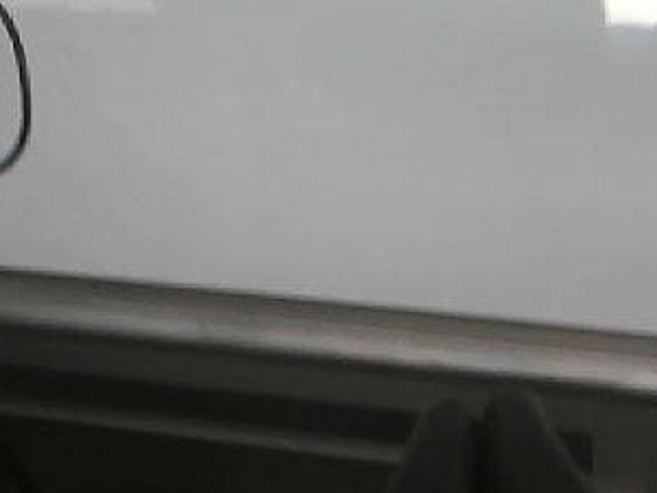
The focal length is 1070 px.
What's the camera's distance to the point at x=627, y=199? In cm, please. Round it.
31 centimeters.
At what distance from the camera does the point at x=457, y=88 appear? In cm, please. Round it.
32 centimeters.
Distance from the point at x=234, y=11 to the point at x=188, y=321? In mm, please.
102 millimeters.
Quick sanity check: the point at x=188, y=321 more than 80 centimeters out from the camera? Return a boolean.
False
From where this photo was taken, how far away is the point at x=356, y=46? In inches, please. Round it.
13 inches.
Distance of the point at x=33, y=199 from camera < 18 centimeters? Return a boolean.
False
